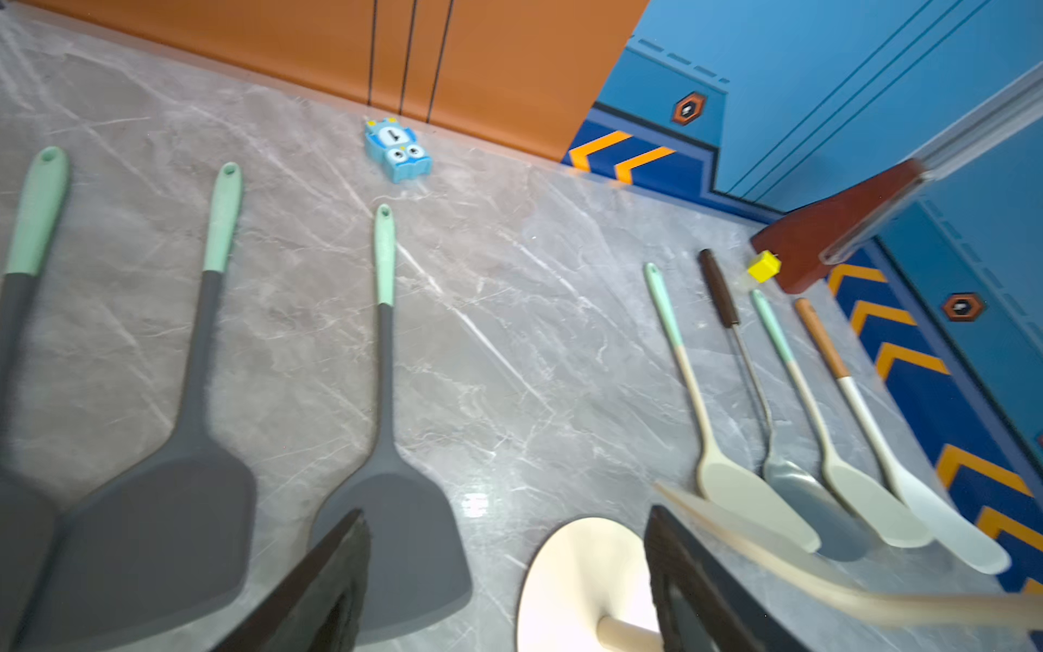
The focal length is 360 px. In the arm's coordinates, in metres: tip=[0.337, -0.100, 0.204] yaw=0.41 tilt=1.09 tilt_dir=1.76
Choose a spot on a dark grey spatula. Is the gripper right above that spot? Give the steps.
Dark grey spatula: pixel (406, 536)
Where the gripper would land: (407, 554)
Error right in the picture: about -0.001 m
Error up in the picture: about 0.009 m
Picture right, in the arm's axes = (cos(yaw), sin(yaw)) = (cos(0.41), sin(0.41)) = (0.917, 0.399)
Picture up, in the arm's axes = (-sin(yaw), cos(yaw)) = (-0.399, 0.917)
Move = error right * picture right + error up * picture up = -0.001 * (0.917, 0.399) + 0.009 * (-0.399, 0.917) = (-0.005, 0.008) m
Target = tip + move = (0.337, -0.100) + (-0.005, 0.008) = (0.332, -0.092) m
Distance to move = sqrt((-0.005)^2 + 0.008^2) = 0.009 m
Lined up (within 0.02 m)? 0.009 < 0.02, so yes
